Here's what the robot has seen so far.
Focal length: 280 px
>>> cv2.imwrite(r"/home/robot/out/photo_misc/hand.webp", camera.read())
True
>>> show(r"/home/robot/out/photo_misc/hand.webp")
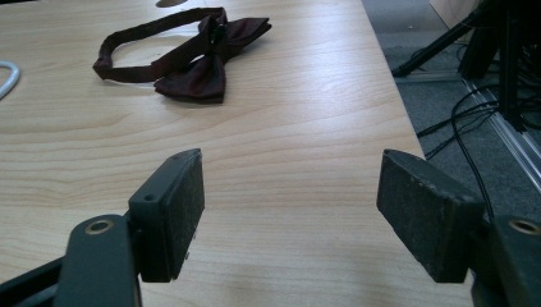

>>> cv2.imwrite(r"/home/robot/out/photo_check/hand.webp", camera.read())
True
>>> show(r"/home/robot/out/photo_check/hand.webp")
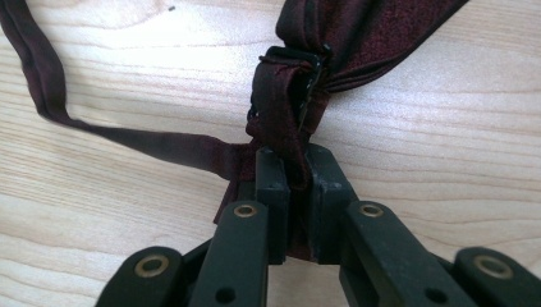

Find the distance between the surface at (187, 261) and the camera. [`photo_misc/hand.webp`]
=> Looks like 0.129 m.
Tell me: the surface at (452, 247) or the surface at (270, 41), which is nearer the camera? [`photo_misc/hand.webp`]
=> I'd say the surface at (452, 247).
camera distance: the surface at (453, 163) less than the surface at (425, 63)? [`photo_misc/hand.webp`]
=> Yes.
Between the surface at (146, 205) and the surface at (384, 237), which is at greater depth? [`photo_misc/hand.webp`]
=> The surface at (384, 237), I'd say.
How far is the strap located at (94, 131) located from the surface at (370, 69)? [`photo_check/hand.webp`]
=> Looks like 0.113 m.
